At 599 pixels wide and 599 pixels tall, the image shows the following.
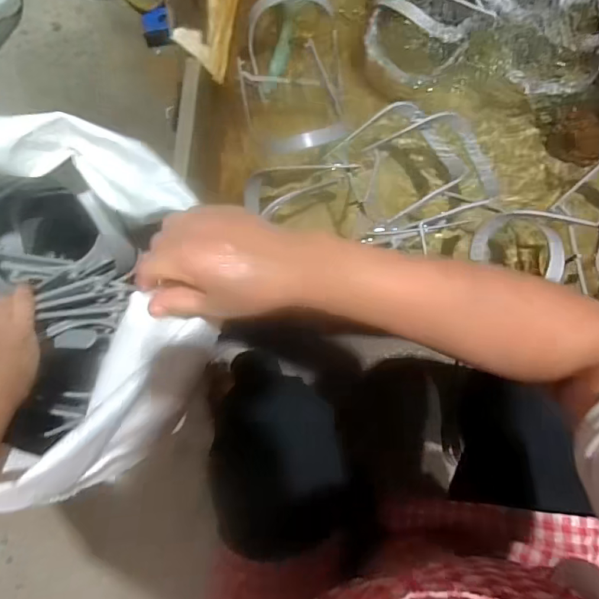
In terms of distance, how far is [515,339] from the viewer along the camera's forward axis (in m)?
0.274

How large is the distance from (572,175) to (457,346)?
2.147ft

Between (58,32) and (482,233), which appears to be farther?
(58,32)

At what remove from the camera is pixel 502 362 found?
0.919 ft

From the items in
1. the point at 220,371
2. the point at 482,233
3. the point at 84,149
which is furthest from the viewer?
the point at 220,371

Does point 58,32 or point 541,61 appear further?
point 58,32

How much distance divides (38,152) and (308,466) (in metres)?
0.356

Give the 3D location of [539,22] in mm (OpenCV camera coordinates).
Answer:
(390, -454, 702)

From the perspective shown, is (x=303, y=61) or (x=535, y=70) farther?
(x=303, y=61)

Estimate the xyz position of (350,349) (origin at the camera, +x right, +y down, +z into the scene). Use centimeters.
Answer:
(9.1, 8.4, 82.2)

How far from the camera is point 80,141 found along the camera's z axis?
363 mm

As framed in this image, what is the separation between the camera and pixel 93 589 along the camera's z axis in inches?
32.22

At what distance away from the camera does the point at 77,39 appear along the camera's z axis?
3.041 ft

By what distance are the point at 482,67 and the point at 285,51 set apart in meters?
0.349

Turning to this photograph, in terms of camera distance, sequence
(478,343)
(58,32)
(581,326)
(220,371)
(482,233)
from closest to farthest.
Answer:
1. (581,326)
2. (478,343)
3. (482,233)
4. (220,371)
5. (58,32)

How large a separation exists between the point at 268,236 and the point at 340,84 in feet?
1.920

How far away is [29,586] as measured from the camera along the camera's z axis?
0.803 metres

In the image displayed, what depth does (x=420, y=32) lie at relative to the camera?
703mm

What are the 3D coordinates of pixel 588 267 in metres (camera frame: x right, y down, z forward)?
(0.466, -0.056, 0.730)

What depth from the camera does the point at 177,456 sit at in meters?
0.858

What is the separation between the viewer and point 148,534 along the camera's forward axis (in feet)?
2.720

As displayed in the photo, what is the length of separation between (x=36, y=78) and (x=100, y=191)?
2.460ft

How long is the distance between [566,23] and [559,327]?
707 mm
